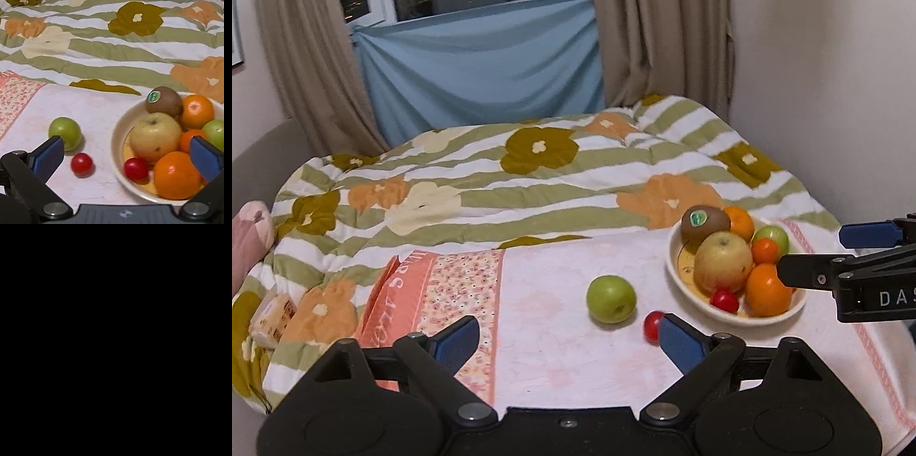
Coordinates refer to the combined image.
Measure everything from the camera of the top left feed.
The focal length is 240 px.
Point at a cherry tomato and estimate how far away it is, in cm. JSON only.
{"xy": [82, 164], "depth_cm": 32.0}
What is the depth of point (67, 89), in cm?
49.7
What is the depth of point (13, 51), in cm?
101.9
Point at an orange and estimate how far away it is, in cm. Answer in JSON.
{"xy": [176, 174], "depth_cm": 26.1}
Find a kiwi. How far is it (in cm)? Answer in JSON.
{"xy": [162, 100], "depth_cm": 34.6}
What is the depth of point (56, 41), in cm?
100.5
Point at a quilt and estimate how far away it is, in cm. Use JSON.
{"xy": [121, 45], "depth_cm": 92.6}
